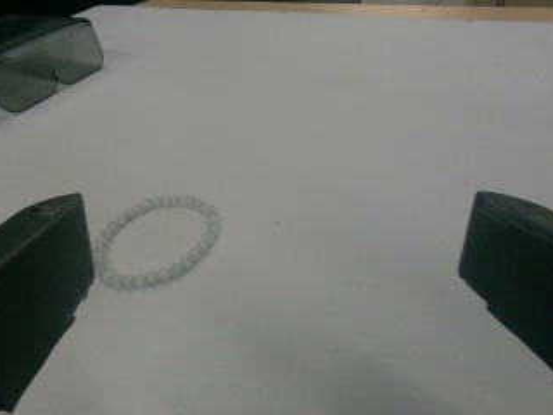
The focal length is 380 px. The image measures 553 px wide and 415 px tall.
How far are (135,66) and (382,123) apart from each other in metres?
0.278

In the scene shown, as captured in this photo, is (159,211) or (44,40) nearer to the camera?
(159,211)

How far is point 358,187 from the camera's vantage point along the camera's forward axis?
0.664 feet

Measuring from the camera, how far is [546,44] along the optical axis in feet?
0.940

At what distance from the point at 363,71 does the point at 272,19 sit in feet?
0.605

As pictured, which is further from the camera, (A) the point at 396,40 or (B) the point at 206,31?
(B) the point at 206,31

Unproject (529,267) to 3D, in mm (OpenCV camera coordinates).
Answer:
(48, 11, 75)

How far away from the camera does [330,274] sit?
0.164 metres

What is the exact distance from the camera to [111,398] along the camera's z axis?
0.429ft

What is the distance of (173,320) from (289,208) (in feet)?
0.266

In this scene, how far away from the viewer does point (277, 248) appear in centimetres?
17.8

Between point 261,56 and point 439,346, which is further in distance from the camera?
point 261,56

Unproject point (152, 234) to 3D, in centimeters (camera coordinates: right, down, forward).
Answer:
(-6.5, 1.4, 19.4)

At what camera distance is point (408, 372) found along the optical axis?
12.9 cm

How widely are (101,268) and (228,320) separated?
0.074 m

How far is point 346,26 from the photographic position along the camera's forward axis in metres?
0.378

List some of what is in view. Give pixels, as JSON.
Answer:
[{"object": "bracelet", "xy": [206, 242]}]

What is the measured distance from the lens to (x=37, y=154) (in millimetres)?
274
